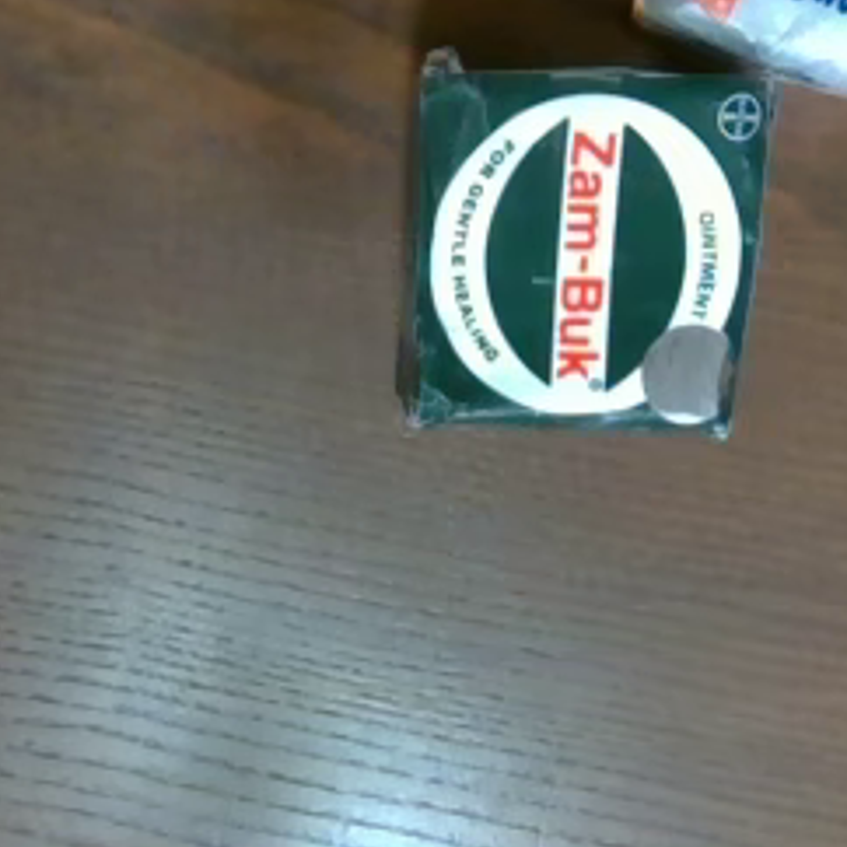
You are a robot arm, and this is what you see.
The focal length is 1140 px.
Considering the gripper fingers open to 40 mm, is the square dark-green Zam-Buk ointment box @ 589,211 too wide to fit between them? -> yep
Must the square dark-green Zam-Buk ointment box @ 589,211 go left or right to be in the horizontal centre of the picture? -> left
